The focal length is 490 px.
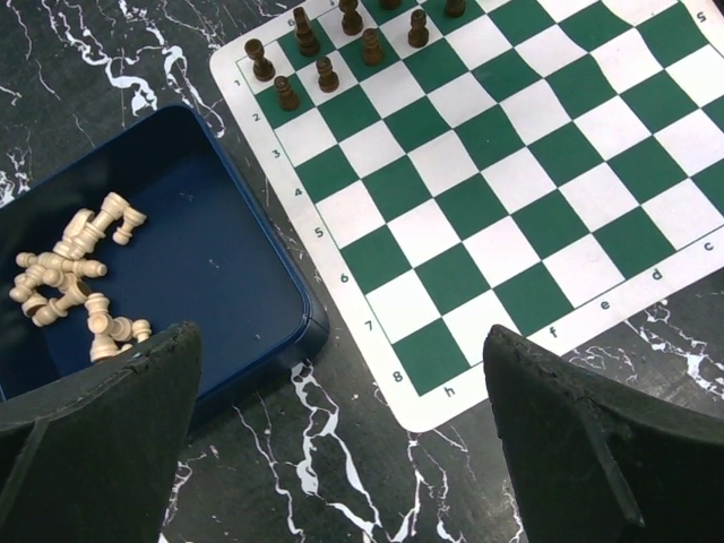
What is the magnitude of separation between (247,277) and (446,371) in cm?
14.8

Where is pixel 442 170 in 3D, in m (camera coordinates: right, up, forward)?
(0.056, 0.070, 0.343)

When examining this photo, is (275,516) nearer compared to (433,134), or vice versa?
(275,516)

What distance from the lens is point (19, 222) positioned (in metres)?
0.331

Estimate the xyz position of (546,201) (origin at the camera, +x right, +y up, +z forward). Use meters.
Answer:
(0.123, 0.046, 0.328)

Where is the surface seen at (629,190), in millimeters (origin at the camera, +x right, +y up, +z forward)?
(175, 53, 323)

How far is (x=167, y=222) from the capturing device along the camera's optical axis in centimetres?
35.9

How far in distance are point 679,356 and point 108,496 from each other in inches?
12.32

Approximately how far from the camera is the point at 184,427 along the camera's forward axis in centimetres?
13.3

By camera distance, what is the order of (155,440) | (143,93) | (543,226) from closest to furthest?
(155,440)
(543,226)
(143,93)

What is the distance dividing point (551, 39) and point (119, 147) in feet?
1.039

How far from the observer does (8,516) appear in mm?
63

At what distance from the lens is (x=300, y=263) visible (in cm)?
33.9

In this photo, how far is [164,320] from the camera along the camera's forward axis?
0.338 meters

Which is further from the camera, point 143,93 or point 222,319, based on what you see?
point 143,93

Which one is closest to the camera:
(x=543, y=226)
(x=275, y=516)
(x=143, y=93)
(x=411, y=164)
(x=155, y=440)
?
(x=155, y=440)

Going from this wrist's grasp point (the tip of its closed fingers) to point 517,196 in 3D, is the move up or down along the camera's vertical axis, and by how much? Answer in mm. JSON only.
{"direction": "up", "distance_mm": 70}

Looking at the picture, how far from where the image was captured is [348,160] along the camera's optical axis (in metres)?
0.354

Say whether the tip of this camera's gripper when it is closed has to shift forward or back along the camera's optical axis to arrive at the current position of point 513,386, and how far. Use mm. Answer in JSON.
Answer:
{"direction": "back", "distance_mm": 27}

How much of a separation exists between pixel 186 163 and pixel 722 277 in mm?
371

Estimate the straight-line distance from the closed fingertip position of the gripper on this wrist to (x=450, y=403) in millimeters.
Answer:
176

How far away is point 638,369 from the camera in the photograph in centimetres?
29.5

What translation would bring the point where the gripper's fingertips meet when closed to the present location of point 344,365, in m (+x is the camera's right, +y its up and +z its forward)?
(-0.005, -0.042, 0.167)

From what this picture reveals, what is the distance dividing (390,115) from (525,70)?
4.02 inches

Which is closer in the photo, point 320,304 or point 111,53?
point 320,304

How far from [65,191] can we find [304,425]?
0.755 ft

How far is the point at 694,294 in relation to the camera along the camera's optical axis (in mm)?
302
